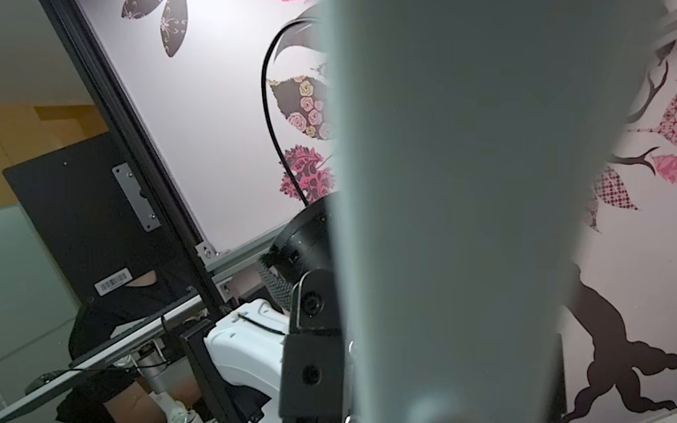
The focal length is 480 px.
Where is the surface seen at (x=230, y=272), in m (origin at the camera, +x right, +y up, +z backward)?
(-0.149, -0.083, -0.763)

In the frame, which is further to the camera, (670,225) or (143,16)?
(143,16)

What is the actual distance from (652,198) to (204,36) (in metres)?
0.659

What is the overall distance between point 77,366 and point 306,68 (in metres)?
0.570

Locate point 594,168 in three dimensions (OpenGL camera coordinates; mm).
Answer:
(23, 4, -40)

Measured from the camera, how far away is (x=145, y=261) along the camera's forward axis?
90.2 cm

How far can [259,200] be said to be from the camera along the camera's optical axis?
75.5 cm

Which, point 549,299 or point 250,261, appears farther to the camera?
point 250,261

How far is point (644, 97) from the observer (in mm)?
573

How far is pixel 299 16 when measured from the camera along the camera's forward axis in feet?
2.235

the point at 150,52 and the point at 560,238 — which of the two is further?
the point at 150,52

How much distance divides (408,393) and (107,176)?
0.923 metres

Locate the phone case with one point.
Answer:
(458, 161)

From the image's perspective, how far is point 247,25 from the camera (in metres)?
0.705

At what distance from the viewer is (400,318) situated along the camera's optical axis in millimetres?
46

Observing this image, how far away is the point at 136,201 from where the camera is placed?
0.904 m

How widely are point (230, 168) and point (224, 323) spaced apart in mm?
311

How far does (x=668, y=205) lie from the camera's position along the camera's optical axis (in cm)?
59.2
